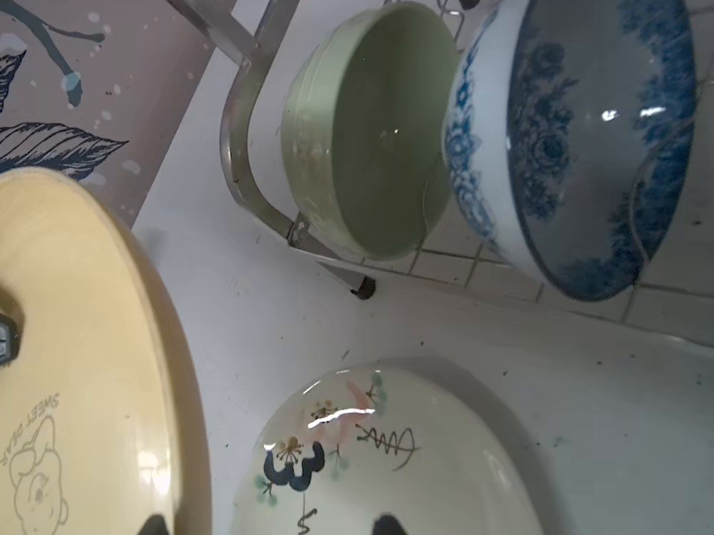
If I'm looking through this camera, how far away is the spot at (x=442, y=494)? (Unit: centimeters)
26.3 centimeters.
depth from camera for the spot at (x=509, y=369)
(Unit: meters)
0.277 meters.
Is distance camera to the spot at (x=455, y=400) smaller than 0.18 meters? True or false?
False.
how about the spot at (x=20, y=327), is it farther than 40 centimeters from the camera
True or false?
False.
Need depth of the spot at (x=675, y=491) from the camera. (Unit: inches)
8.8 inches.
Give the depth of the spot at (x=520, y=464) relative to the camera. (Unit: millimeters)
256 millimeters.
